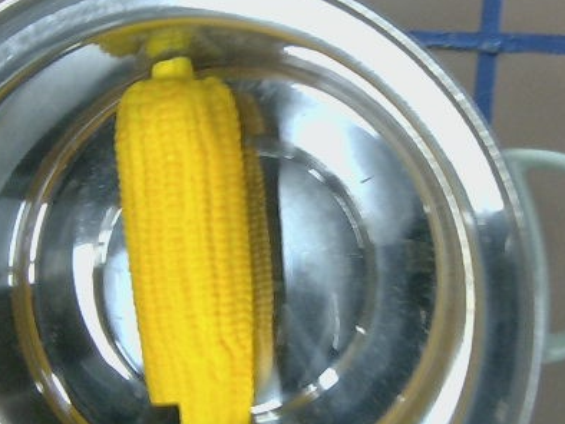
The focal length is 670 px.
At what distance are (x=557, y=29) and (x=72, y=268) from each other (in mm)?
266

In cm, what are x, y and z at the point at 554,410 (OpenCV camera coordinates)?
(13.8, 10.1, 33.5)

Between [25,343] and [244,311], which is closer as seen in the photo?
[244,311]

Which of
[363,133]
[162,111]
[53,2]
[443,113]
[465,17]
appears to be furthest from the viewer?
[465,17]

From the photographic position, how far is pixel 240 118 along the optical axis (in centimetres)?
29.0

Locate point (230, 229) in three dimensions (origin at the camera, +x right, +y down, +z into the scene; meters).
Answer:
(-0.021, 0.007, 0.269)

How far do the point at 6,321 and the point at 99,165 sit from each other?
0.079m

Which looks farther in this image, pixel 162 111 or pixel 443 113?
pixel 162 111

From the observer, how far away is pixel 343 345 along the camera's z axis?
0.307 m

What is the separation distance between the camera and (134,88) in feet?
0.896

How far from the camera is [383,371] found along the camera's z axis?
291 millimetres

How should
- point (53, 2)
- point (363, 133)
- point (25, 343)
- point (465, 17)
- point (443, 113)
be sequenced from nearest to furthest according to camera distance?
1. point (443, 113)
2. point (53, 2)
3. point (363, 133)
4. point (25, 343)
5. point (465, 17)

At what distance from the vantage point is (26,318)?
31.1cm

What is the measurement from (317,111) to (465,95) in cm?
9.5

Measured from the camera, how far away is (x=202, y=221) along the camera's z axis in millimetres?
264

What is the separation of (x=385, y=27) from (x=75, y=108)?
140mm

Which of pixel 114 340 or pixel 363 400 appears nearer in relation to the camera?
pixel 363 400

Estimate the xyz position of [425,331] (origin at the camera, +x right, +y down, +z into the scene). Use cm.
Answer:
(6.0, 5.1, 28.1)

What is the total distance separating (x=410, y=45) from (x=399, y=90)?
1.5 centimetres

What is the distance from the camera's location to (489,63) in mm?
331

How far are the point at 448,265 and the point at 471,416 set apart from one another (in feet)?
0.174

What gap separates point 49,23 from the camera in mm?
236

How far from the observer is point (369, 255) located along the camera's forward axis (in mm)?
303
